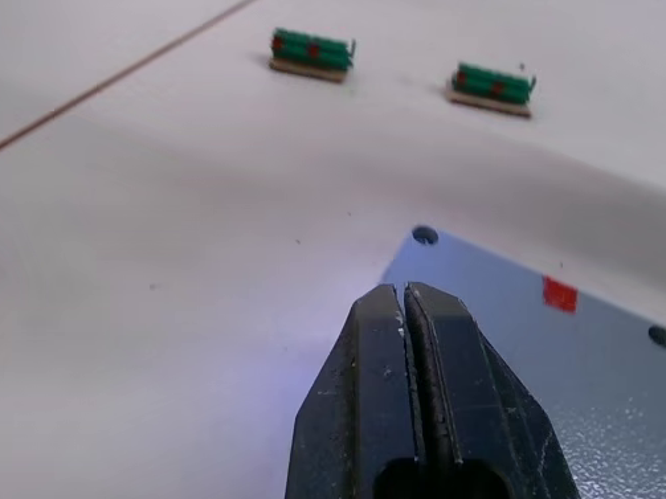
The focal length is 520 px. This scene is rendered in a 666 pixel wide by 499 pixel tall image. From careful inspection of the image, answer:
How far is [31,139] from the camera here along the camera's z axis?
22.9 centimetres

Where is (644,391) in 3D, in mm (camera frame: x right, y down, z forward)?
(74, 34, 119)

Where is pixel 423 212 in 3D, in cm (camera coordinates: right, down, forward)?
(4.0, -1.6, 23.3)

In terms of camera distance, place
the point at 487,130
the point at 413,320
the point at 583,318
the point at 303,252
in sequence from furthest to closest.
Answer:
the point at 487,130 → the point at 303,252 → the point at 583,318 → the point at 413,320

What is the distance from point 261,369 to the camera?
0.169 meters

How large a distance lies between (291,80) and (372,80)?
0.049 metres

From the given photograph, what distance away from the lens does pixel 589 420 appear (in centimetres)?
11.2

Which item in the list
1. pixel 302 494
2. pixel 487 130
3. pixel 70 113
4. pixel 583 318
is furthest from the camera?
pixel 487 130

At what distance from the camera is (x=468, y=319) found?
76 mm

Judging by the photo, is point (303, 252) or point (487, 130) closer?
point (303, 252)

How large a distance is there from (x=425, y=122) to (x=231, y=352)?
176 millimetres

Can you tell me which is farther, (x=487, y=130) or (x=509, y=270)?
(x=487, y=130)

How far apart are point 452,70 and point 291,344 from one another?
23.2 centimetres

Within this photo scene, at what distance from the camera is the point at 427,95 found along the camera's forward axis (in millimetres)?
306

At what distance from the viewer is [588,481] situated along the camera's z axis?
101mm

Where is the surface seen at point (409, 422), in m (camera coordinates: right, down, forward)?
(0.009, 0.021, 0.061)

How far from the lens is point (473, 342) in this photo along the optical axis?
0.072 metres

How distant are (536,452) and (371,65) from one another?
0.295 m

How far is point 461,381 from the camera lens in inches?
2.56

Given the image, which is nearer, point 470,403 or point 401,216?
point 470,403

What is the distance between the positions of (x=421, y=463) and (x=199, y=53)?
0.948 ft

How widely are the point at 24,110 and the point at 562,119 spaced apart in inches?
11.43

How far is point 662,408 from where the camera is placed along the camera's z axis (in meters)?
0.115
